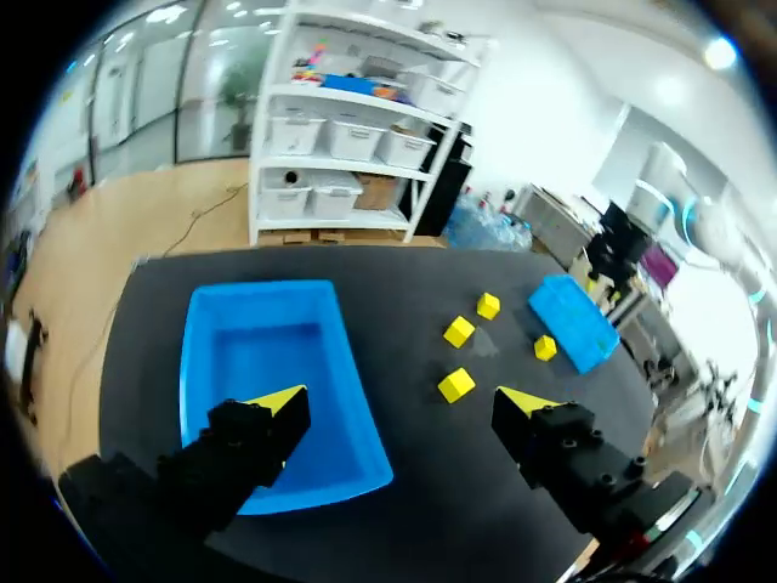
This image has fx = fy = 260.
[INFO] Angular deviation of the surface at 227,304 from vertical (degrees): 2°
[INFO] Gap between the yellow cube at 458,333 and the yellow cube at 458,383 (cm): 5.9 cm
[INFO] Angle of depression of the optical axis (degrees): 42°
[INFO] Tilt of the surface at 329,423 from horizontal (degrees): 1°
